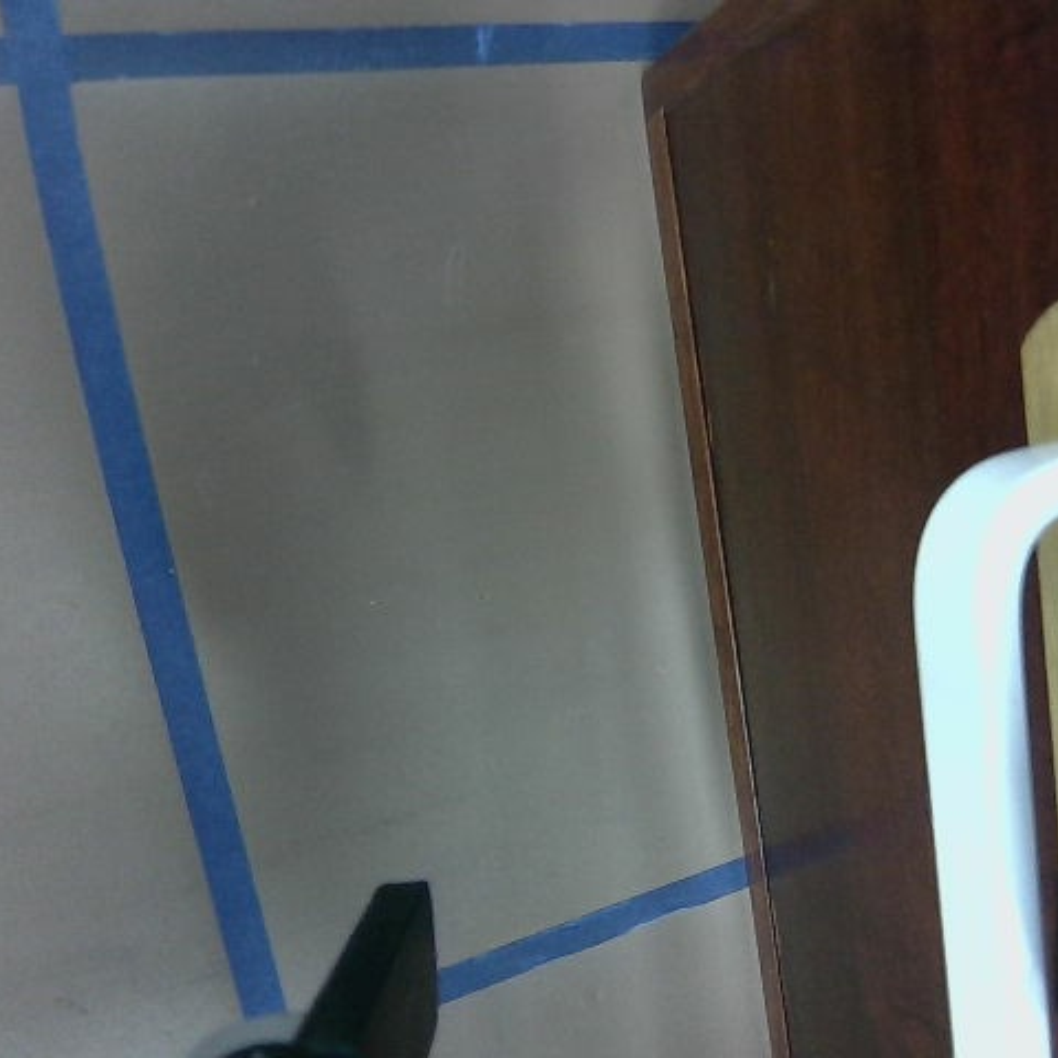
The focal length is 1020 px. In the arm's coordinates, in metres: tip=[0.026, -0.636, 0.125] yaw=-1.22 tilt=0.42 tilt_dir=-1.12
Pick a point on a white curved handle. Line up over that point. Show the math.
White curved handle: at (997, 508)
Spot straight below the gripper: (515, 717)
Gap right in the picture ≈ 0.020 m
Gap up in the picture ≈ 0.062 m
Picture right, in the arm's axes = (cos(yaw), sin(yaw)) = (cos(-1.22), sin(-1.22)) = (0.344, -0.939)
Picture up, in the arm's axes = (-sin(yaw), cos(yaw)) = (0.939, 0.344)
Move = gap right × picture right + gap up × picture up = 0.020 × (0.344, -0.939) + 0.062 × (0.939, 0.344) = (0.065, 0.003) m
New position = tip + move = (0.026, -0.636) + (0.065, 0.003) = (0.091, -0.633) m
Distance to move = √(0.065² + 0.003²) = 0.065 m
Lined up before moving (within 0.02 m)? 0.065 ≥ 0.02, so no
